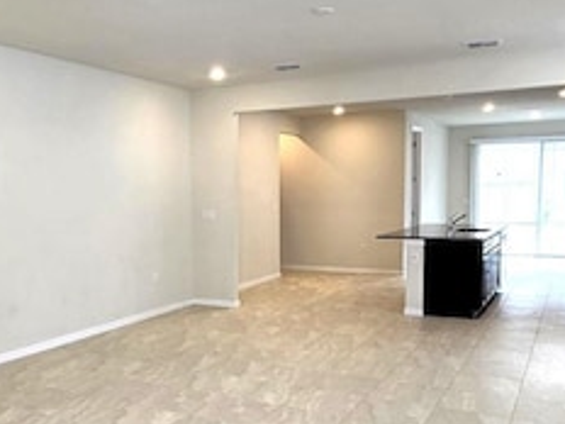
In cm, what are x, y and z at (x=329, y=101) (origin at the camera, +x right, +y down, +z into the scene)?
(44, -115, 730)

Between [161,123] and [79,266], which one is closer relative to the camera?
[79,266]

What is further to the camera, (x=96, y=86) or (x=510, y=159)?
(x=510, y=159)

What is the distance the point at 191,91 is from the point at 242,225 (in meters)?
2.06

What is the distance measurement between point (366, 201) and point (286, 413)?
23.1ft

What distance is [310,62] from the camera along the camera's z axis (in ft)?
21.3

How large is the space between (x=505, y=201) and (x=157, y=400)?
1097cm

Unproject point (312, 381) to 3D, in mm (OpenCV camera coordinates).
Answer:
(195, 1252, 4866)

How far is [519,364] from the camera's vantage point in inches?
216

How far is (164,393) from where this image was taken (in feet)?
14.7

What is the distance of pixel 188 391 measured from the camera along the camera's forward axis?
14.9 ft

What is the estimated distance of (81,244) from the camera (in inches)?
239

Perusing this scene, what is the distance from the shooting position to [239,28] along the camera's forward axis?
4998 millimetres

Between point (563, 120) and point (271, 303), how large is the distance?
733 cm

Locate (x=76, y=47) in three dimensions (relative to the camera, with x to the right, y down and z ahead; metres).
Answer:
(-1.73, -1.36, 5.41)

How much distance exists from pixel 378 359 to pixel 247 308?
2547mm

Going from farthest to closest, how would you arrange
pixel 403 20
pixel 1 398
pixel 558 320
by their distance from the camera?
1. pixel 558 320
2. pixel 403 20
3. pixel 1 398

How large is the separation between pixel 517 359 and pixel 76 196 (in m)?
4.05

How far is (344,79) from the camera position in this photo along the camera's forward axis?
7153 mm

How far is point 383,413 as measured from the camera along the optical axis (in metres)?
4.20

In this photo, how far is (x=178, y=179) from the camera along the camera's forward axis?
768 cm

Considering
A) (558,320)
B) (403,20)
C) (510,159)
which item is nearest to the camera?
(403,20)

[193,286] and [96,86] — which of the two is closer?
[96,86]
